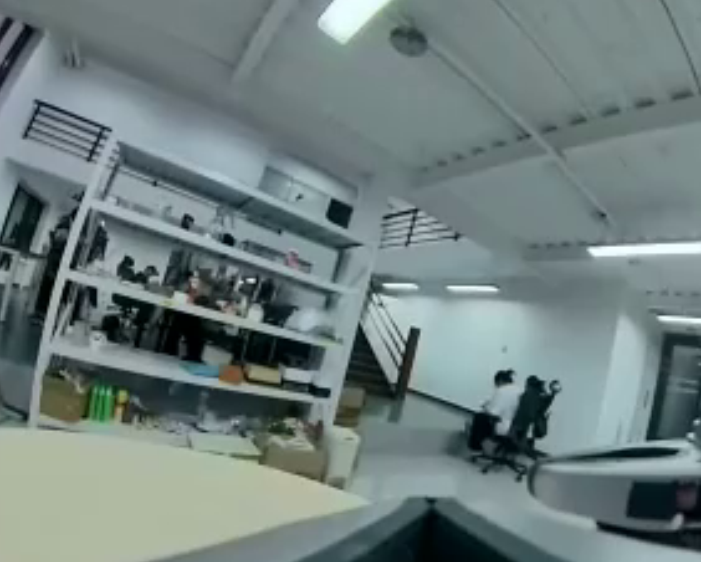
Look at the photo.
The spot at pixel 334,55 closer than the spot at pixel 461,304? yep
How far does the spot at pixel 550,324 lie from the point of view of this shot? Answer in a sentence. That's 4.59 metres.
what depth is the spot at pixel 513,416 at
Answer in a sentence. The camera is 3.64 metres from the spot at pixel 513,416.
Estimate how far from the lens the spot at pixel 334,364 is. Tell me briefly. Maybe 3.10 metres.
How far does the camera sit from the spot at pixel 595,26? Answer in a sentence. It's about 1.50 metres away.
